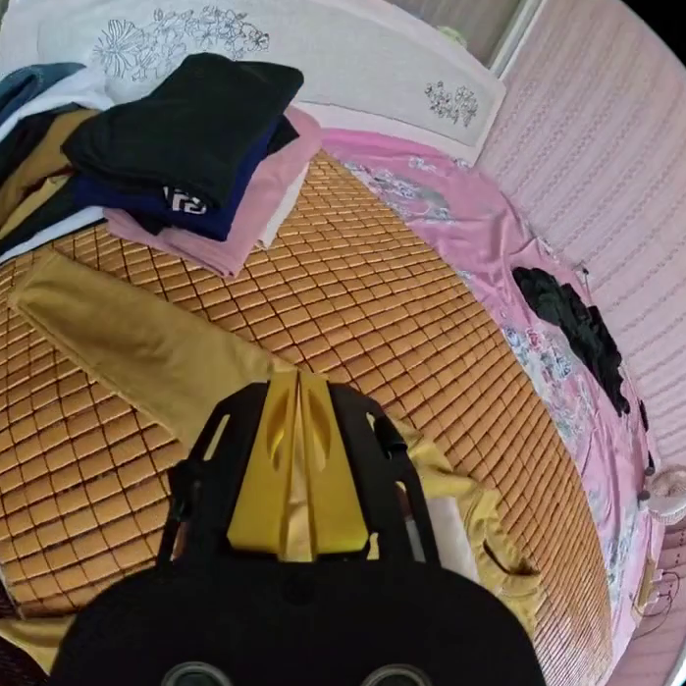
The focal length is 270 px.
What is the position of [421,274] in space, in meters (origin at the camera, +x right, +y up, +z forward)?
(0.159, 0.138, 0.540)

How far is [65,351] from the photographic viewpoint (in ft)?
0.728

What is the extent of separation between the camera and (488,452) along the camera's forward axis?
0.379 metres

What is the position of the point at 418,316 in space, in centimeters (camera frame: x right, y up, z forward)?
(12.9, 4.6, 46.3)

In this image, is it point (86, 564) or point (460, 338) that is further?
point (460, 338)

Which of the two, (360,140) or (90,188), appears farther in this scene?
(360,140)

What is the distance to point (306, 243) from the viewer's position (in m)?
0.458

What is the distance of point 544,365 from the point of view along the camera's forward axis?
0.582 m

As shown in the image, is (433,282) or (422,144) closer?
(433,282)

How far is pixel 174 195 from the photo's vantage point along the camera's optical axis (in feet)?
0.860

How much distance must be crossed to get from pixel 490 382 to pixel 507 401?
0.177 ft

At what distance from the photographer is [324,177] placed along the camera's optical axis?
24.63 inches

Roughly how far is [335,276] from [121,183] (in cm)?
33.8

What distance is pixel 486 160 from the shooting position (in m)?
1.291

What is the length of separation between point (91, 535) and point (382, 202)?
0.815m

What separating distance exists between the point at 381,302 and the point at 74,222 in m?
0.538

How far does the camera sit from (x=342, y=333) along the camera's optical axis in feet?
1.251

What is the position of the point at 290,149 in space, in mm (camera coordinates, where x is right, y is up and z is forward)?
(-73, 319, 387)

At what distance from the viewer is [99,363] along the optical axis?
23.5 centimetres

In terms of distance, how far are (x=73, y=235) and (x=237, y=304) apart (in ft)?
1.143

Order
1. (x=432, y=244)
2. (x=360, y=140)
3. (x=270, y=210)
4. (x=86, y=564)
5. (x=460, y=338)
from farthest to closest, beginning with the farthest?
(x=360, y=140) → (x=432, y=244) → (x=460, y=338) → (x=270, y=210) → (x=86, y=564)

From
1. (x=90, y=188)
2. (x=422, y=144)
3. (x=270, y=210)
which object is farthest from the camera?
(x=422, y=144)

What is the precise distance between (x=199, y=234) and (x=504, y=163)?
1.670 meters
